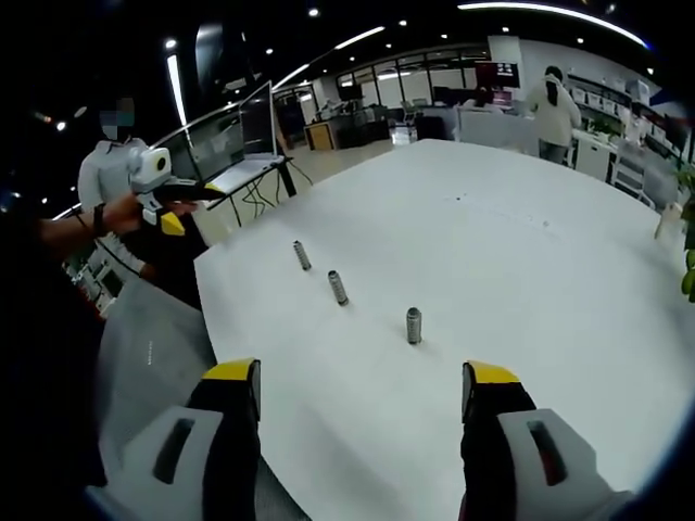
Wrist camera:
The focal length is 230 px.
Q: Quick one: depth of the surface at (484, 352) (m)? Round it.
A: 0.22 metres
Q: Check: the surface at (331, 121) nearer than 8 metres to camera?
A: Yes
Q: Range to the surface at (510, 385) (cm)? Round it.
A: 8 centimetres
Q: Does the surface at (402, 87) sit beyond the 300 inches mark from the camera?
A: No
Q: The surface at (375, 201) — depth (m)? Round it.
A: 0.56 metres
